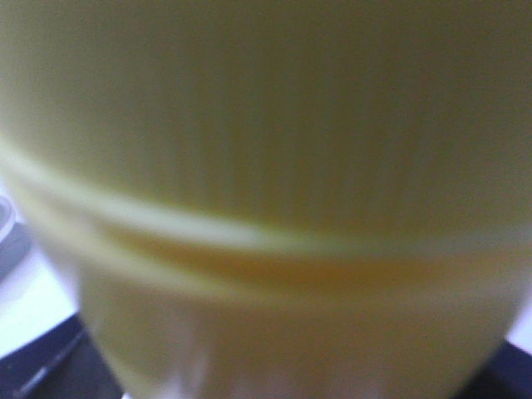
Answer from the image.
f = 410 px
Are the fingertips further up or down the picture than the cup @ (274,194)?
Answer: down
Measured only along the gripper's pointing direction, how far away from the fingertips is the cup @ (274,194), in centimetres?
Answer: 7.4 centimetres
